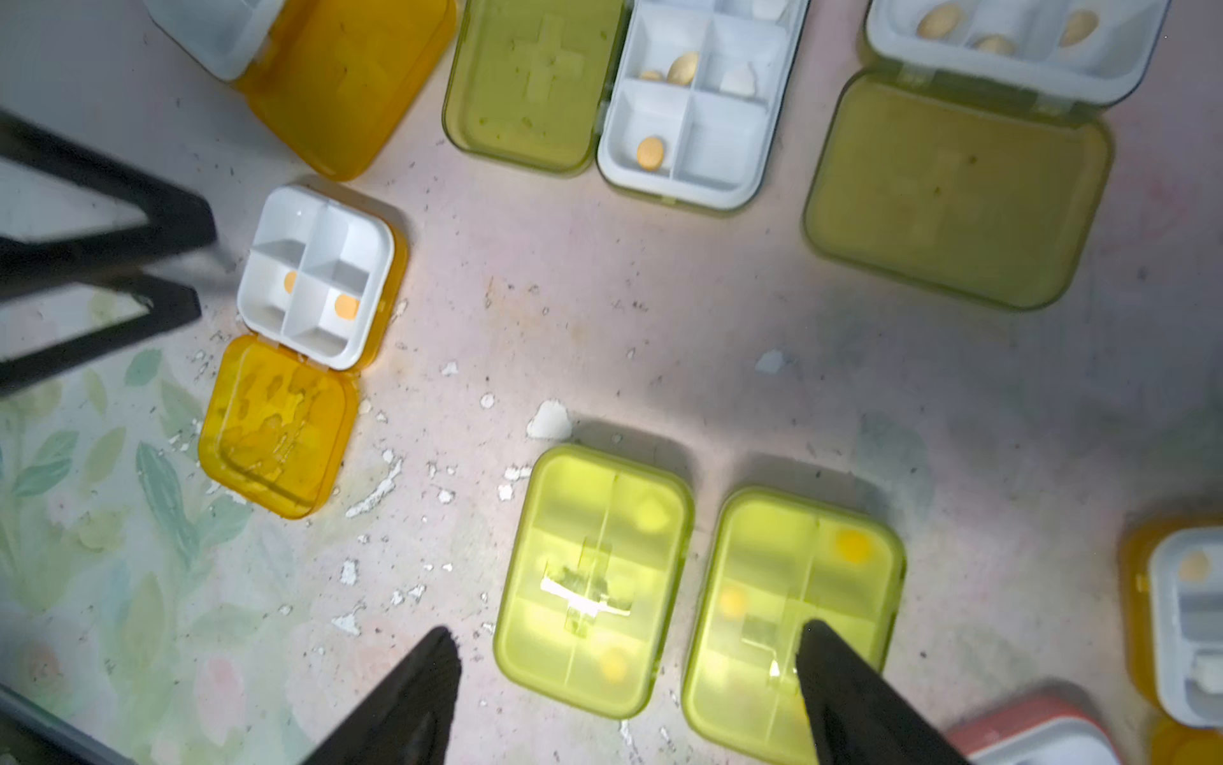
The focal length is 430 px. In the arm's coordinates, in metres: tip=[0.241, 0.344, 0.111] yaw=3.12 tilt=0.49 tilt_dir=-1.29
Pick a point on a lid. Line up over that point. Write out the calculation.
Lid: pixel (605, 527)
Spot straight below the gripper: (647, 529)
Offset right in the picture ≈ -0.018 m
Offset up in the picture ≈ 0.000 m
Picture right, in the arm's axes = (cos(yaw), sin(yaw)) = (cos(3.12), sin(3.12)) = (-1.000, 0.022)
Picture up, in the arm's axes = (-sin(yaw), cos(yaw)) = (-0.022, -1.000)
Move = offset right × picture right + offset up × picture up = -0.018 × (-1.000, 0.022) + 0.000 × (-0.022, -1.000) = (0.018, 0.000) m
New position = tip + move = (0.241, 0.344) + (0.018, 0.000) = (0.259, 0.344) m
Distance to move = √(0.018² + 0.000²) = 0.018 m
Lined up already (within 0.02 m)? 0.018 < 0.02, so yes
